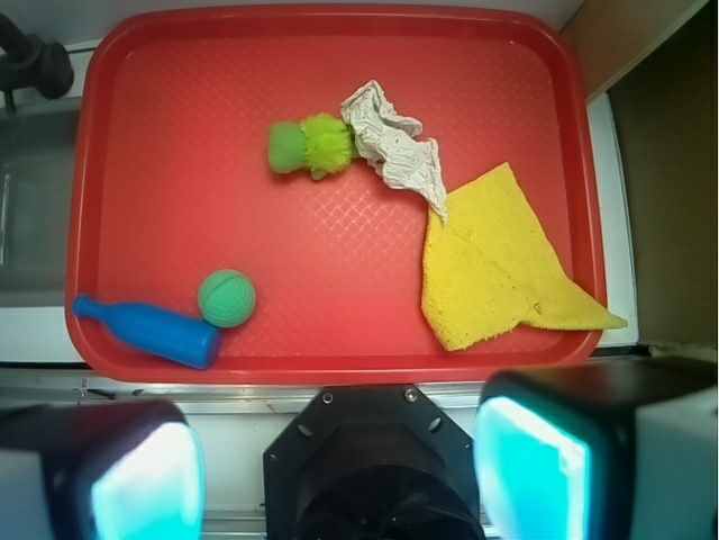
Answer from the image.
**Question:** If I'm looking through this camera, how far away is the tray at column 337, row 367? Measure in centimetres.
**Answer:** 27.3

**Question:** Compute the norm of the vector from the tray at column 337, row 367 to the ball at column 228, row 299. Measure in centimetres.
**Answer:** 9.2

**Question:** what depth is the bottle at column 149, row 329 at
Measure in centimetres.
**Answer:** 24.8

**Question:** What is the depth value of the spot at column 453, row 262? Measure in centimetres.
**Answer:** 28.2

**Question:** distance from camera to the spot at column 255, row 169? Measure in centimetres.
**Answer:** 29.2

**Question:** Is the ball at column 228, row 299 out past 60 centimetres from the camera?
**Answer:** no

